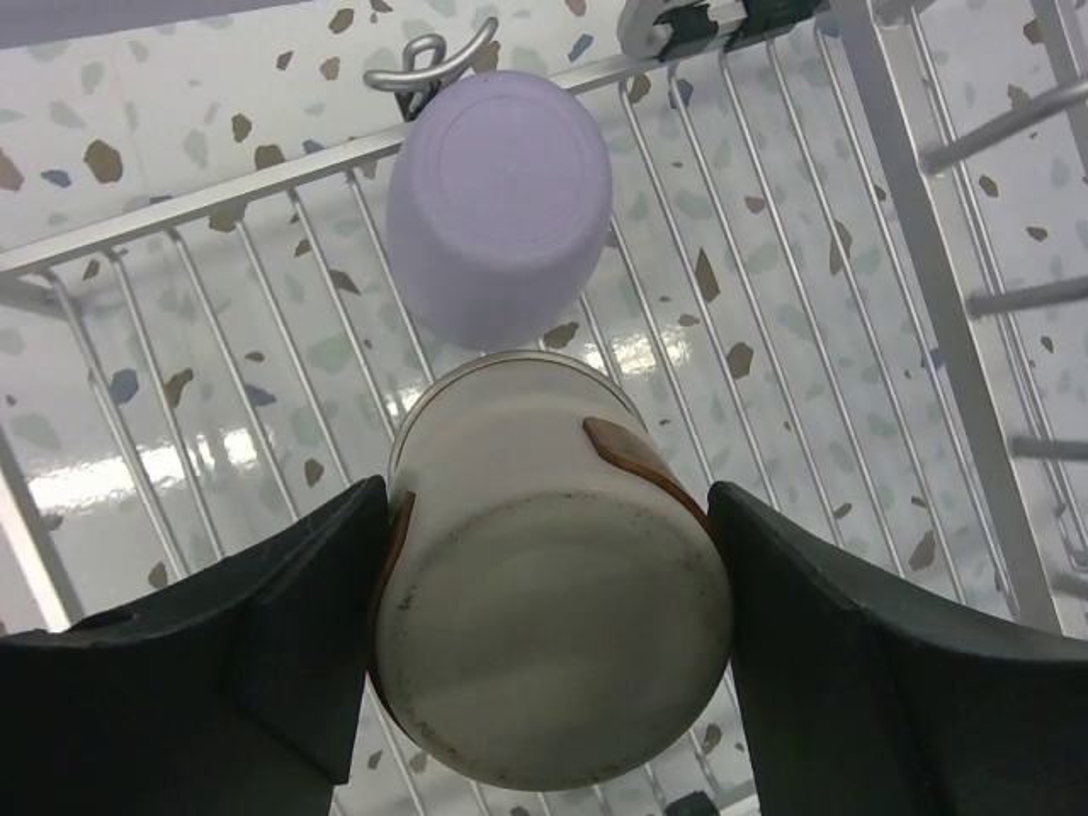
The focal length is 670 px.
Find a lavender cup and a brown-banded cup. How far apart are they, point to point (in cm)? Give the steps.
Lavender cup: pixel (497, 203), depth ≈ 16.9 cm
Brown-banded cup: pixel (553, 580), depth ≈ 11.0 cm
Difference across the image ≈ 8.2 cm
Depth difference = 16.9 − 11.0 = 5.9 cm
Total distance = √(difference across the image² + depth difference²) = √(8.2² + 5.9²) = 10.1 cm
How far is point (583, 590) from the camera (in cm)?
11.2
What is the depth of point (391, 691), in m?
0.114
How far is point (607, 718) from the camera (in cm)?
11.9
